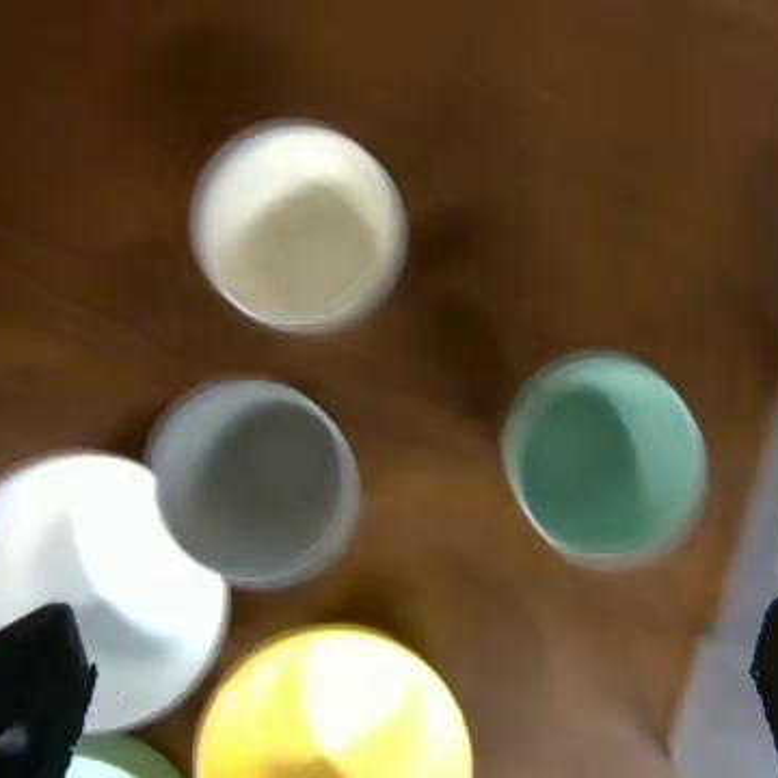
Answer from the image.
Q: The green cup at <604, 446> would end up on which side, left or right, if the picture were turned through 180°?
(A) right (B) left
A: B
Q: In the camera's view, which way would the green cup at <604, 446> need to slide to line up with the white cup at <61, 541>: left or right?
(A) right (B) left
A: B
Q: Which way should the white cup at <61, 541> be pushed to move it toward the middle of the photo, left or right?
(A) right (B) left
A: A
